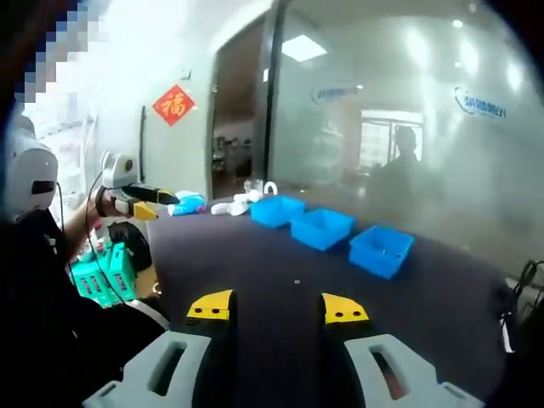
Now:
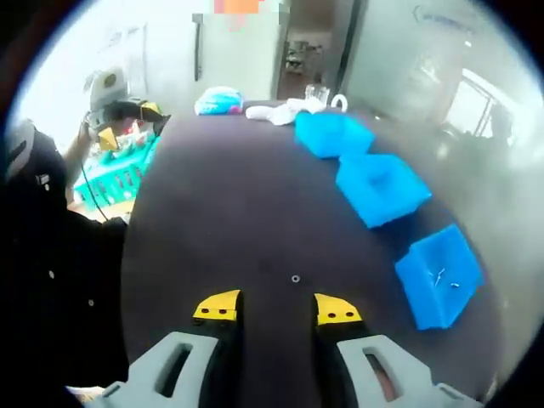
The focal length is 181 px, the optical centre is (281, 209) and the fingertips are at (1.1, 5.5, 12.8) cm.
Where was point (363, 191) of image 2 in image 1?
[312, 232]
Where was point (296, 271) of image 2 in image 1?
[294, 278]
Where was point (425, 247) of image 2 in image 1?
[363, 240]
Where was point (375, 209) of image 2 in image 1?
[324, 238]
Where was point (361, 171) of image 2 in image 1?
[306, 222]
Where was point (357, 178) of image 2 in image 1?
[305, 227]
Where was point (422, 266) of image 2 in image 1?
[369, 249]
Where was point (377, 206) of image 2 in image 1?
[325, 236]
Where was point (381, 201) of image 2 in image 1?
[325, 232]
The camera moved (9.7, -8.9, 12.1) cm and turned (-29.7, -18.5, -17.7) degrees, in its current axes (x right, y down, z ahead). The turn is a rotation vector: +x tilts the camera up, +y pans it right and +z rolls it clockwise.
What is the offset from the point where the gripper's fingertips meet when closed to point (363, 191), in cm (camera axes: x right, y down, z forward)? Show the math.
Match in image 1: (312, 232)
Lens distortion: small
With the camera's turn undone = (312, 232) rotated by (29.7, 18.5, 17.7) degrees = (388, 153)
Parallax in y = 153 - 191 = -38 px
Pixels from centre = 153 - 209 = -56 px
Depth = (focal length * move down - pixels from centre * move ahead) / parallax = (181 * (-8.9) - (-56) * 12.1) / (-38) = (-1610.9 - (-677.6)) / (-38) = -933.3 / (-38) = 24.6 cm
Right of the camera ≈ 12.0 cm
Down from the camera ≈ -2.7 cm
Offset = (right, down, depth) - fingertips = (12.0, -2.7, 24.6) - (1.1, 5.5, 12.8) = (10.9, -8.2, 11.8) cm
Would the fingertips close on that exact spot? no
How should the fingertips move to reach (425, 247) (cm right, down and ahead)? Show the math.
Match in image 1: (363, 240)
Lens distortion: large, but it mostly cancels out here
With the camera's turn undone = (363, 240) rotated by (29.7, 18.5, 17.7) degrees = (448, 181)
Parallax in y = 181 - 247 = -66 px
Pixels from centre = 181 - 209 = -28 px
Depth = (focal length * move down - pixels from centre * move ahead) / parallax = (181 * (-8.9) - (-28) * 12.1) / (-66) = (-1610.9 - (-338.8)) / (-66) = -1272.1 / (-66) = 19.3 cm
Right of the camera ≈ 20.6 cm
Down from the camera ≈ 5.4 cm
Offset = (right, down, depth) - fingertips = (20.6, 5.4, 19.3) - (1.1, 5.5, 12.8) = (19.5, -0.1, 6.5) cm
Would the fingertips close on that exact spot? no
